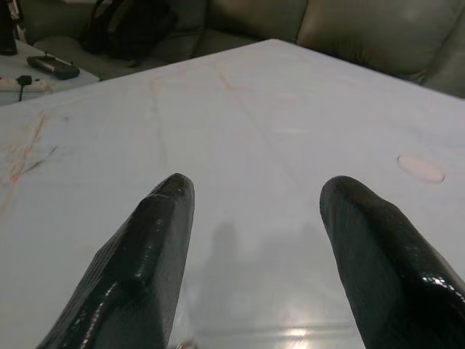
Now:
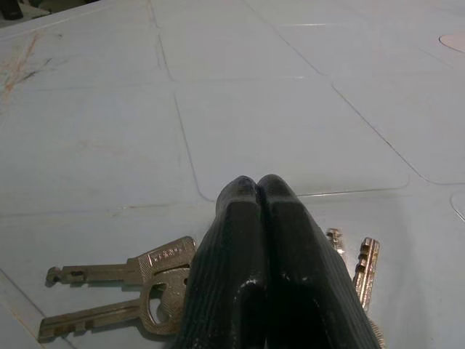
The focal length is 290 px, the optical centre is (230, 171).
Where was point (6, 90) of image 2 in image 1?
[12, 181]
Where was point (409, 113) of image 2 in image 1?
hidden
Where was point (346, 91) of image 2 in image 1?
[316, 212]
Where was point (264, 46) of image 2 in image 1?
[250, 152]
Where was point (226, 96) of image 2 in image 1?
[213, 209]
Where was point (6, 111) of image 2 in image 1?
[9, 207]
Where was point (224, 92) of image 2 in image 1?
[212, 204]
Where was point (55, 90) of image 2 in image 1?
[58, 186]
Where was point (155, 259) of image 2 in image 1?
out of view
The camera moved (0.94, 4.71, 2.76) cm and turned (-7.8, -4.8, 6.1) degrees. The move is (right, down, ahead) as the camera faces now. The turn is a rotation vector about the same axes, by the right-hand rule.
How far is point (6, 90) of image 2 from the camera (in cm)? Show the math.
Same point in image 1: (12, 181)
Lens distortion: small
Without the rotation = (12, 181) rotated by (7.8, 4.8, -6.1) degrees = (48, 163)
Disparity in y = 163 − 90 = 73 px
Pixels from centre = 163 − 171 = -8 px
Depth = (focal length × move down − pixels from centre × move ahead) ÷ disparity = (290 × 4.71 − (-8) × 2.76) ÷ 73 = (1365.9 − (-22.08)) ÷ 73 = 1387.98 ÷ 73 = 19.0 cm
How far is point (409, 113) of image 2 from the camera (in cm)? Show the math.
Same point in image 1: hidden, so can't triangulate
Depth by eye ≈ 17.8 cm
